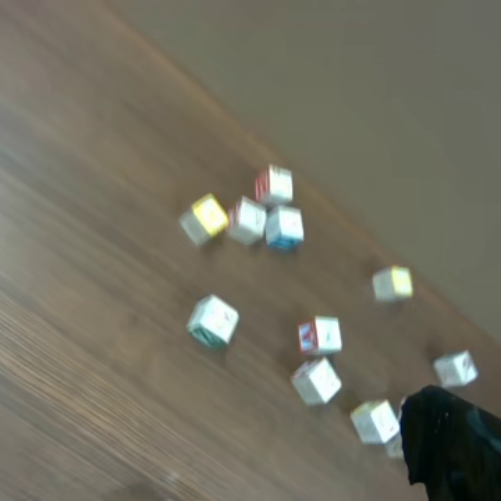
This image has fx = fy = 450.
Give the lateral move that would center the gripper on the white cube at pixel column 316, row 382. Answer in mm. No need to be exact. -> right 112mm
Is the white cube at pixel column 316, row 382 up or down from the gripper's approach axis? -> down
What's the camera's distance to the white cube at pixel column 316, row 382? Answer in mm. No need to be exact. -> 423mm
